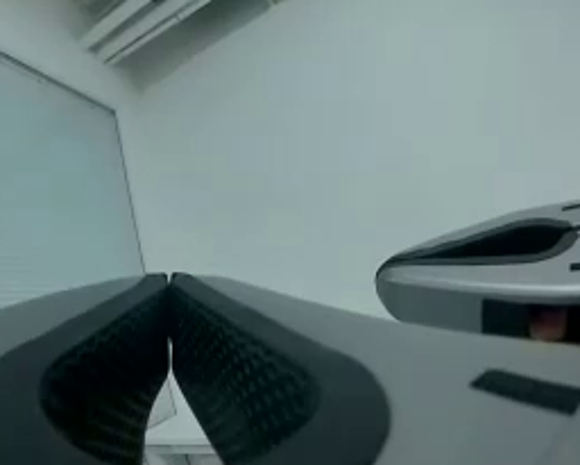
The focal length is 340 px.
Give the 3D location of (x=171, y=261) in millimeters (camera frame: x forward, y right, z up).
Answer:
(1729, -585, -171)

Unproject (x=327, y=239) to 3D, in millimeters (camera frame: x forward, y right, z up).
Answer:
(1624, 164, -31)

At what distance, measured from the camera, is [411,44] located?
1545 mm

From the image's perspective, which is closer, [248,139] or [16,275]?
[16,275]

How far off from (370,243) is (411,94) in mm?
692

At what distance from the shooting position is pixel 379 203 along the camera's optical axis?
158.6 cm

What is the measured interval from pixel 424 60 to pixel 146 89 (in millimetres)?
1611

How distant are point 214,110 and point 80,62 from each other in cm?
81.7

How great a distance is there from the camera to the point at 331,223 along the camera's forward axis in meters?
1.622

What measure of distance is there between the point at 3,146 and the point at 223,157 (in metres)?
1.074

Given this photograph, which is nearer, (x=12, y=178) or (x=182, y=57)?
(x=12, y=178)

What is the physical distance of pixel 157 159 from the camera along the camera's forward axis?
1.820 m

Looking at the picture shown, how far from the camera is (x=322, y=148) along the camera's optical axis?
5.373ft

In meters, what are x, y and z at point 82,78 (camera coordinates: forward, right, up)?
(1.423, -1.061, 0.765)

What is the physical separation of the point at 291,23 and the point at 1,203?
1680 millimetres

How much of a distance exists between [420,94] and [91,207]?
62.07 inches

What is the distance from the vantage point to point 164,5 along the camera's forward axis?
1481mm

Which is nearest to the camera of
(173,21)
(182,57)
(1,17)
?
(1,17)

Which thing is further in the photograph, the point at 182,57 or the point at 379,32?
the point at 182,57

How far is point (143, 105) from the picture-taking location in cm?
187.7

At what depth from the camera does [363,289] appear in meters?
1.592

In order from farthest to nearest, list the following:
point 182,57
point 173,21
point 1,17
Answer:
point 182,57
point 173,21
point 1,17

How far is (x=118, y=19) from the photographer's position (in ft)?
4.701
